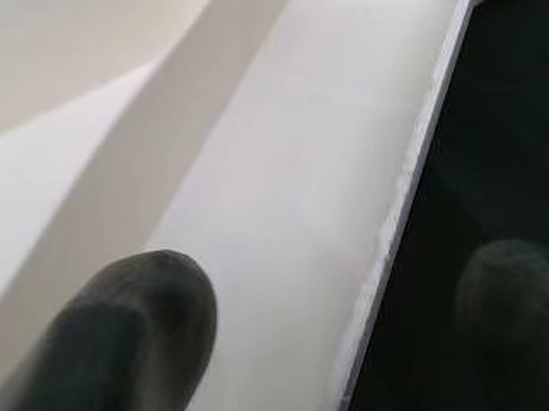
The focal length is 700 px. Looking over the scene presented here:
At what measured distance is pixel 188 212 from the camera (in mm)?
173

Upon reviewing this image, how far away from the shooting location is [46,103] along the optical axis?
19.8 cm

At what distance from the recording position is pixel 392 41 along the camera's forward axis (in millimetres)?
217

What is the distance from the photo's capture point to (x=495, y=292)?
0.298 feet

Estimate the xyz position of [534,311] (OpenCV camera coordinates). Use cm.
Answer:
(3.0, 1.2, 8.0)

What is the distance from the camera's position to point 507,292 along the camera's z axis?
0.088m

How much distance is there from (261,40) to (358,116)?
42 millimetres

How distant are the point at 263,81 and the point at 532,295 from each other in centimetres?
13.8

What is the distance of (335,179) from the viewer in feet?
0.601

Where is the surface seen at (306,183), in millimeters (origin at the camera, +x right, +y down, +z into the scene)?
(8, -6, 181)

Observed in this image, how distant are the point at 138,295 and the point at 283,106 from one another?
0.429 ft

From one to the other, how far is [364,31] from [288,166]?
0.063 m

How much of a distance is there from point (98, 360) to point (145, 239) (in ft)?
0.327

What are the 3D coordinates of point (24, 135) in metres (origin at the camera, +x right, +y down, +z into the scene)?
(-0.069, -0.019, 0.191)

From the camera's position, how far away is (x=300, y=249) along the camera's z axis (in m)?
0.164

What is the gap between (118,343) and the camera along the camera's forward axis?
6.7cm

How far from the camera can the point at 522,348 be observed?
8.1 cm
